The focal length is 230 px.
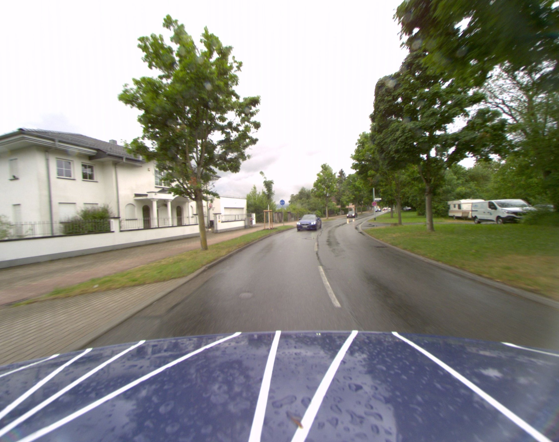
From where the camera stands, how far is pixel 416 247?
908cm

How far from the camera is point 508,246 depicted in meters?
7.93

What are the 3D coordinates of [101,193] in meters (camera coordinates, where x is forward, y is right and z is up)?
(16.84, -13.27, 2.03)

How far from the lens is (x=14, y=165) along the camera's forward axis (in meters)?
14.4

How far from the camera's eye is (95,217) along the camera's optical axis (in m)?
14.3

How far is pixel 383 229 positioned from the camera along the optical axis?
1711 centimetres

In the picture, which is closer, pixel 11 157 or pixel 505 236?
pixel 505 236

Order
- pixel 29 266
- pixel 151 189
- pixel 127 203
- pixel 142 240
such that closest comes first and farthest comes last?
pixel 29 266
pixel 142 240
pixel 127 203
pixel 151 189

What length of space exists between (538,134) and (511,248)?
8.64 meters

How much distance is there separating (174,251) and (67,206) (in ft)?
30.5

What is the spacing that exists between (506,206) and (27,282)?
27.5m

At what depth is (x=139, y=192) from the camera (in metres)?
18.6

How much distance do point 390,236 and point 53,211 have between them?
2069 centimetres

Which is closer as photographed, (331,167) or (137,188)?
(137,188)

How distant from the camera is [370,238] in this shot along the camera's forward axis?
13919 millimetres

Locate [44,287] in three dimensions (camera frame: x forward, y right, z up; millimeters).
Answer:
(6619, -6846, -1922)

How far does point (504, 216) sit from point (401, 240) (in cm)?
1092

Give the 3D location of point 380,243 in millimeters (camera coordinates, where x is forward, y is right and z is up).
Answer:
(11843, 5253, -1174)

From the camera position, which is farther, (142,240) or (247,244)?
(142,240)

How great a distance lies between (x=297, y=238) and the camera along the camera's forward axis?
14663mm

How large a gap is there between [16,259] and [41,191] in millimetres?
7058

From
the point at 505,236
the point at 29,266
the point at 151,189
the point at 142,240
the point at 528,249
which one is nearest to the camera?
the point at 528,249

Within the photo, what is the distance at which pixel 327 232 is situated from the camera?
705 inches
